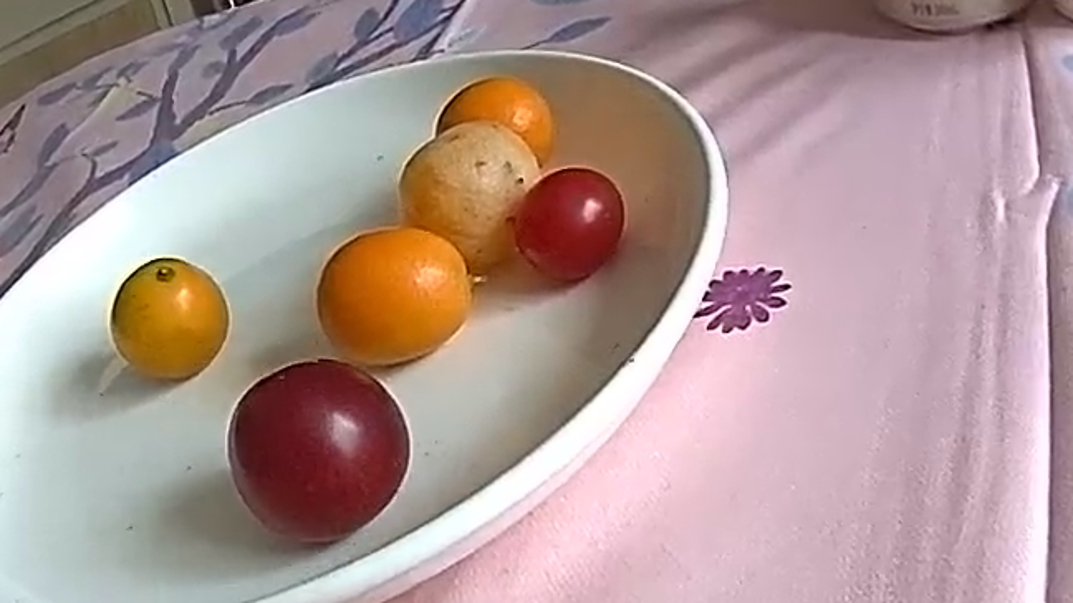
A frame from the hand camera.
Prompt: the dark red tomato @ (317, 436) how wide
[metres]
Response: 0.041

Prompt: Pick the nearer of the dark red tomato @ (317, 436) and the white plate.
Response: dark red tomato

